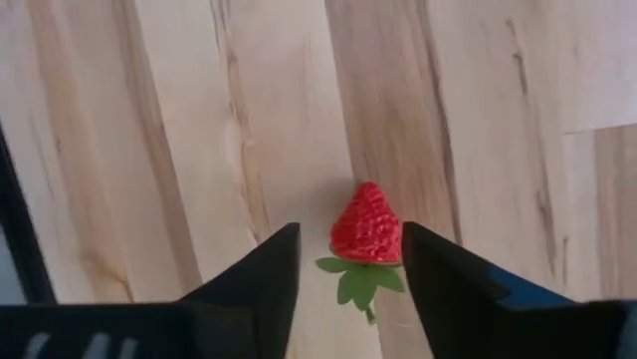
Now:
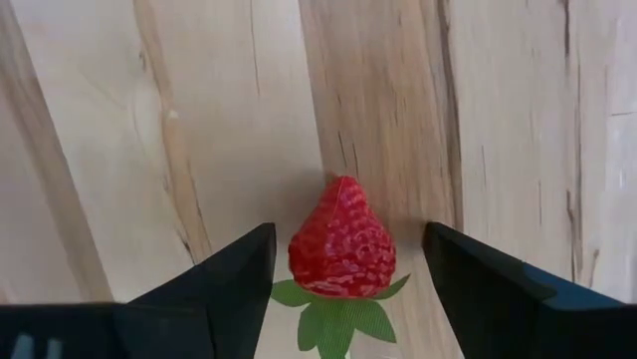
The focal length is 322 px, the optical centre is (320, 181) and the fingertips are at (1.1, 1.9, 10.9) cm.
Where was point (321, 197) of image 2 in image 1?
[353, 196]
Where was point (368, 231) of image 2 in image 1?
[386, 217]
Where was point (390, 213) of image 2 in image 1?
[403, 206]
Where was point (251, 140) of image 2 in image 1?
[302, 157]
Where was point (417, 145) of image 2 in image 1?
[421, 160]
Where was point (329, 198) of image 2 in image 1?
[358, 196]
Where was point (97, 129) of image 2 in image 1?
[198, 155]
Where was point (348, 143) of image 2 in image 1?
[371, 158]
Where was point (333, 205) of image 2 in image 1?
[361, 201]
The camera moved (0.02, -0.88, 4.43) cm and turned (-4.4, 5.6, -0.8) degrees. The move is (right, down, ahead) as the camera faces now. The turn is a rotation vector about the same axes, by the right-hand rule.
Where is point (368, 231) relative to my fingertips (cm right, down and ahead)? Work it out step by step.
Match in image 1: (386, 217)
Lens distortion: small
Without the rotation = (386, 217) rotated by (4.4, -5.6, 0.8) degrees = (353, 192)
Disparity in y = 192 - 231 = -39 px
Pixels from centre = 192 - 181 = 11 px
Depth = (focal length * move down - pixels from centre * move ahead) / disparity = (322 * (-0.88) - 11 * 4.43) / (-39) = (-283.36 - 48.73) / (-39) = -332.09 / (-39) = 8.5 cm
Right of the camera = (x - centre x) * depth / focal length = (368 - 320) * 8.5 / 322 = 1.3 cm
Down from the camera = (y - centre y) * depth / focal length = (231 - 181) * 8.5 / 322 = 1.3 cm
Offset = (right, down, depth) - fingertips = (1.3, 1.3, 8.5) - (1.1, 1.9, 10.9) = (0.2, -0.6, -2.4) cm
Between the fingers? maybe
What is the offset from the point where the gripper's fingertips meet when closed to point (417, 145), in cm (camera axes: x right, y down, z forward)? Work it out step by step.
Match in image 1: (421, 160)
Lens distortion: small
Without the rotation = (421, 160) rotated by (4.4, -5.6, 0.8) degrees = (388, 137)
Disparity in x = 388 - 417 = -29 px
Pixels from centre = 388 - 320 = 68 px
Depth = (focal length * move right - pixels from centre * move ahead) / disparity = (322 * 0.02 - 68 * 4.43) / (-29) = (6.44 - 301.24) / (-29) = -294.8 / (-29) = 10.2 cm
Right of the camera = (x - centre x) * depth / focal length = (417 - 320) * 10.2 / 322 = 3.1 cm
Down from the camera = (y - centre y) * depth / focal length = (145 - 181) * 10.2 / 322 = -1.1 cm
Offset = (right, down, depth) - fingertips = (3.1, -1.1, 10.2) - (1.1, 1.9, 10.9) = (2.0, -3.0, -0.7) cm
Between the fingers? no
